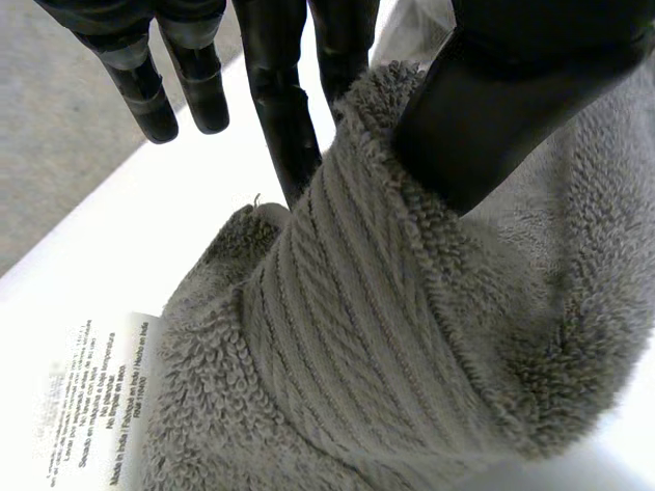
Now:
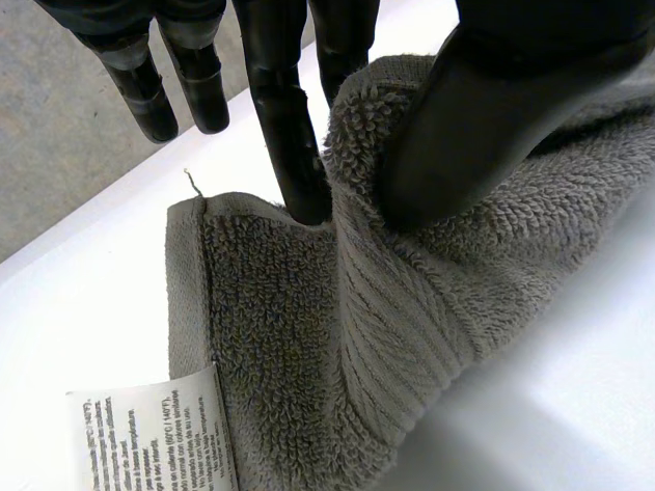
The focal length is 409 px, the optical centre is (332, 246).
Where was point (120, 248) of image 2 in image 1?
[126, 252]
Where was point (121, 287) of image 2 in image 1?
[135, 294]
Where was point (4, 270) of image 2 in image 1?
[8, 283]
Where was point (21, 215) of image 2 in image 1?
[15, 224]
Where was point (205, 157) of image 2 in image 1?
[198, 143]
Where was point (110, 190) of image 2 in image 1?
[103, 188]
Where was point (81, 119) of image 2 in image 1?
[61, 116]
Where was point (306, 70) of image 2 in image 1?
hidden
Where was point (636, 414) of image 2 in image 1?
out of view
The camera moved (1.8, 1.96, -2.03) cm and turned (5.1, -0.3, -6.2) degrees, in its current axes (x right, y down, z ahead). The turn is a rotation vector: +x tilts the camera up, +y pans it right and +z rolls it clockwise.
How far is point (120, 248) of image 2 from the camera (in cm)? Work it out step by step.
In image 1: (126, 252)
Lens distortion: small
With the camera's turn undone = (126, 252) rotated by (-5.1, 0.3, 6.2) degrees = (127, 266)
Shift in y = 266 − 248 = 18 px
Pixels from centre = 266 − 246 = 20 px
Depth = (focal length × move down − pixels from centre × move ahead) / shift = (409 × 1.96 − 20 × (-2.03)) / 18 = (801.64 − (-40.6)) / 18 = 842.24 / 18 = 46.8 cm
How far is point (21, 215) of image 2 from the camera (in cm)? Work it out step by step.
In image 1: (15, 224)
Lens distortion: small
With the camera's turn undone = (15, 224) rotated by (-5.1, 0.3, 6.2) degrees = (22, 227)
Shift in y = 227 − 215 = 12 px
Pixels from centre = 227 − 246 = -19 px
Depth = (focal length × move down − pixels from centre × move ahead) / shift = (409 × 1.96 − (-19) × (-2.03)) / 12 = (801.64 − 38.57) / 12 = 763.07 / 12 = 63.6 cm
